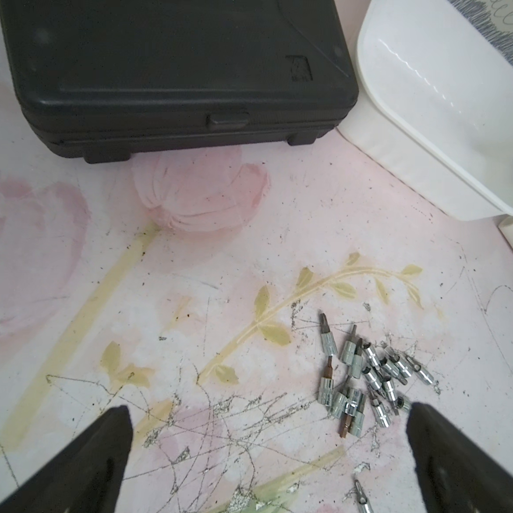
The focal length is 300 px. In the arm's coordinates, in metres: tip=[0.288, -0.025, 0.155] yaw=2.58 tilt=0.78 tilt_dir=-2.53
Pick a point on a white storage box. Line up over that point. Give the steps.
White storage box: at (400, 136)
Spot straight below the gripper: (203, 373)
Error right in the image ≈ 0.157 m
Error up in the image ≈ 0.188 m
Image right, in the arm's axes = (cos(yaw), sin(yaw)) = (cos(2.58), sin(2.58)) = (-0.846, 0.533)
Image up, in the arm's axes = (-sin(yaw), cos(yaw)) = (-0.533, -0.846)
Move = error right * image right + error up * image up = 0.157 * (-0.846, 0.533) + 0.188 * (-0.533, -0.846) = (-0.233, -0.075) m
Target = tip + move = (0.288, -0.025) + (-0.233, -0.075) = (0.055, -0.100) m
Distance to move = sqrt((-0.233)^2 + (-0.075)^2) = 0.245 m
Lined up already (within 0.02 m)? 0.245 >= 0.02, so no
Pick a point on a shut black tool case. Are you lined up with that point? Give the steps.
Shut black tool case: at (173, 68)
Spot straight below the gripper: (203, 373)
Error right in the image ≈ -0.038 m
Error up in the image ≈ 0.173 m
Image right, in the arm's axes = (cos(yaw), sin(yaw)) = (cos(2.58), sin(2.58)) = (-0.846, 0.533)
Image up, in the arm's axes = (-sin(yaw), cos(yaw)) = (-0.533, -0.846)
Move = error right * image right + error up * image up = -0.038 * (-0.846, 0.533) + 0.173 * (-0.533, -0.846) = (-0.060, -0.167) m
Target = tip + move = (0.288, -0.025) + (-0.060, -0.167) = (0.228, -0.192) m
Distance to move = sqrt((-0.060)^2 + (-0.167)^2) = 0.177 m
Lined up (within 0.02 m)? 0.177 >= 0.02, so no
